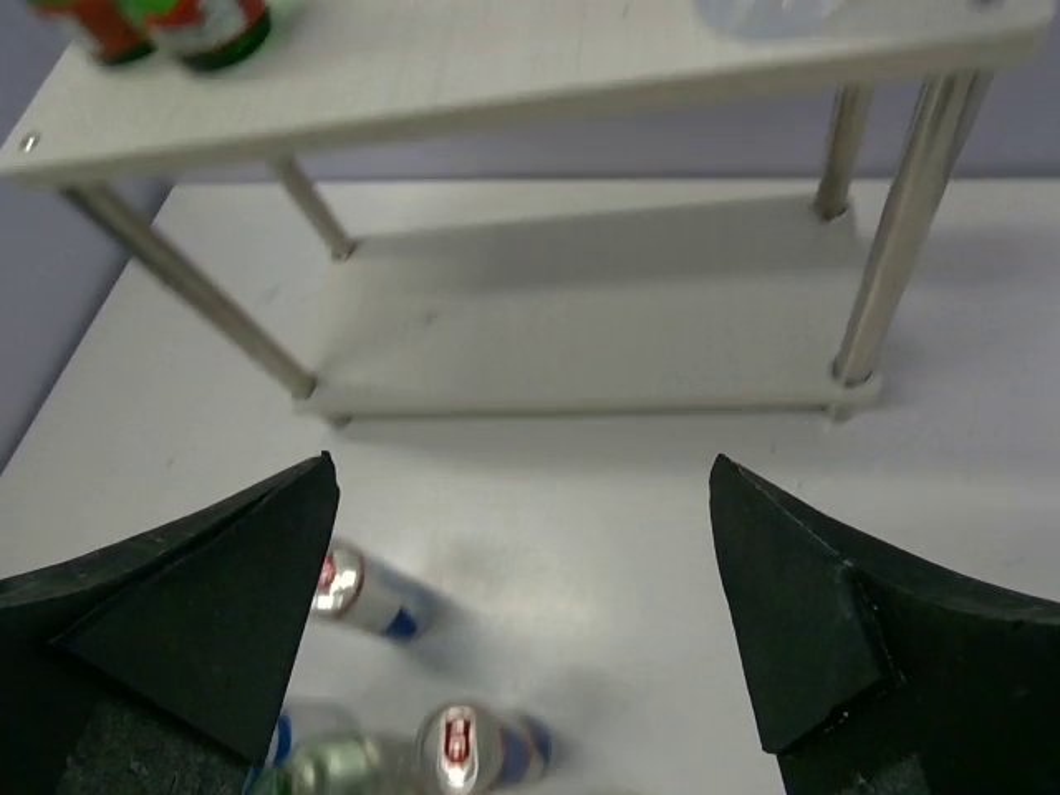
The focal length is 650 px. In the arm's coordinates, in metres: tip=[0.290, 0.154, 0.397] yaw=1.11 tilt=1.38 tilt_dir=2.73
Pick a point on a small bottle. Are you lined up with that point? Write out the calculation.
Small bottle: pixel (211, 33)
Spot straight below the gripper: (663, 663)
Offset right in the image ≈ -0.171 m
Offset up in the image ≈ 0.251 m
Image right, in the arm's axes = (cos(yaw), sin(yaw)) = (cos(1.11), sin(1.11)) = (0.445, 0.896)
Image up, in the arm's axes = (-sin(yaw), cos(yaw)) = (-0.896, 0.445)
Move = offset right × image right + offset up × image up = -0.171 × (0.445, 0.896) + 0.251 × (-0.896, 0.445) = (-0.301, -0.042) m
Goal = tip + move = (0.290, 0.154) + (-0.301, -0.042) = (-0.011, 0.112) m
Length of the move = √((-0.301)² + (-0.042)²) = 0.304 m
Lined up (within 0.02 m)? 0.304 ≥ 0.02, so no
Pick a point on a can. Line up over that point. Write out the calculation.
Can: pixel (361, 595)
Spot straight below the gripper: (663, 663)
Offset right in the image ≈ -0.186 m
Offset up in the image ≈ 0.032 m
Image right, in the arm's axes = (cos(yaw), sin(yaw)) = (cos(1.11), sin(1.11)) = (0.445, 0.896)
Image up, in the arm's axes = (-sin(yaw), cos(yaw)) = (-0.896, 0.445)
Move = offset right × image right + offset up × image up = -0.186 × (0.445, 0.896) + 0.032 × (-0.896, 0.445) = (-0.111, -0.152) m
Goal = tip + move = (0.290, 0.154) + (-0.111, -0.152) = (0.179, 0.002) m
Length of the move = √((-0.111)² + (-0.152)²) = 0.188 m
Lined up before the move (within 0.02 m)? 0.188 ≥ 0.02, so no
